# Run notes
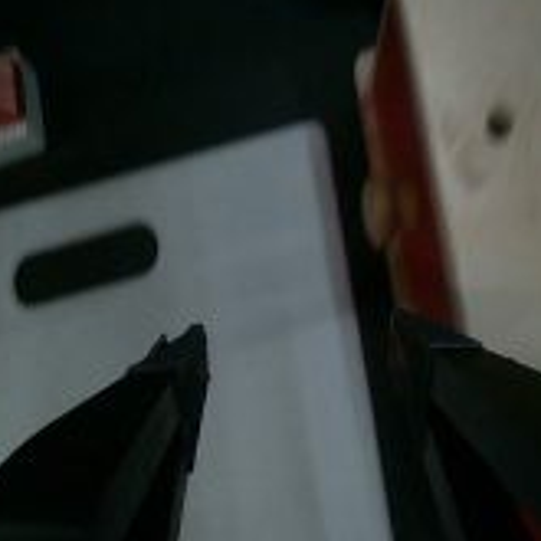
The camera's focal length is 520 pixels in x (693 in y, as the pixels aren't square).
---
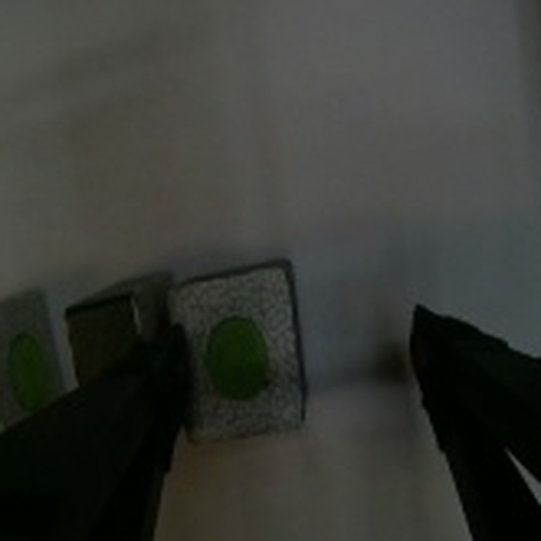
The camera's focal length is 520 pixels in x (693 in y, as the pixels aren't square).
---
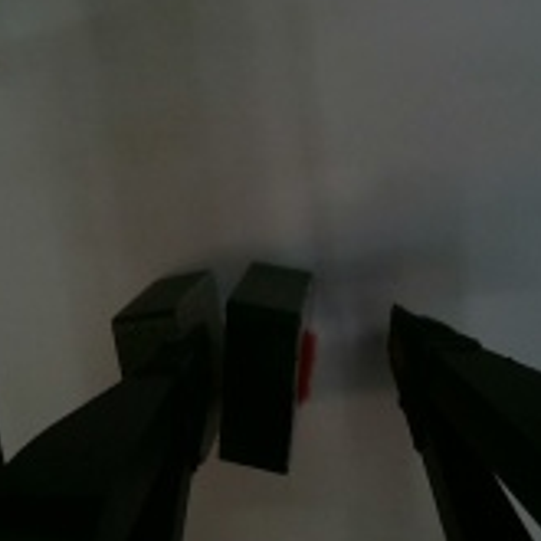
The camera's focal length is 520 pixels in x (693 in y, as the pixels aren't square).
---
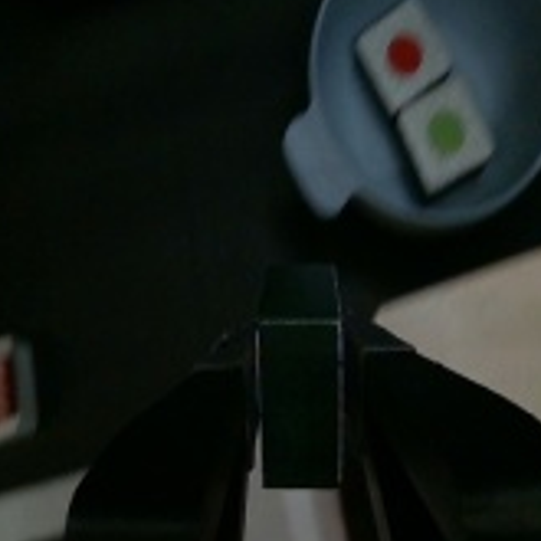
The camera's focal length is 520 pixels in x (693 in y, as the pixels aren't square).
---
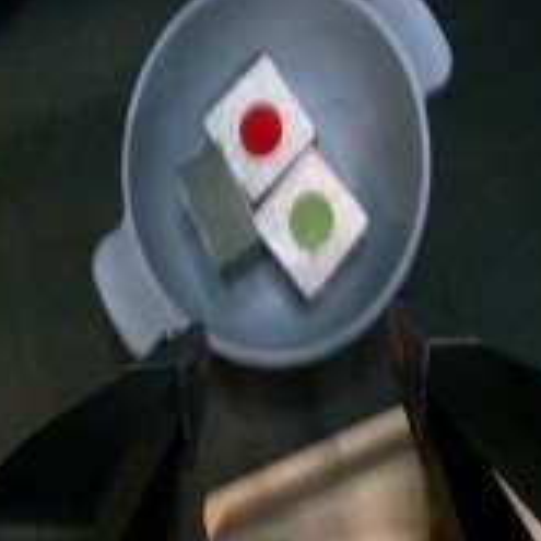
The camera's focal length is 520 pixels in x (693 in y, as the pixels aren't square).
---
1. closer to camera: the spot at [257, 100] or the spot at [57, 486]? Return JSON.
{"estimate": "spot at [57, 486]"}
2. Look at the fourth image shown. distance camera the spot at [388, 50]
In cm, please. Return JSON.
{"estimate_cm": 28.0}
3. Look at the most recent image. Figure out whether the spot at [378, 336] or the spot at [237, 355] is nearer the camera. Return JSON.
{"estimate": "spot at [237, 355]"}
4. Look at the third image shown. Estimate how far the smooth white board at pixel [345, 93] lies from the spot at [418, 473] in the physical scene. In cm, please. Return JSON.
{"estimate_cm": 9.8}
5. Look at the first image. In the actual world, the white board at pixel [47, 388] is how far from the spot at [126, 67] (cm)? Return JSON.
{"estimate_cm": 13.9}
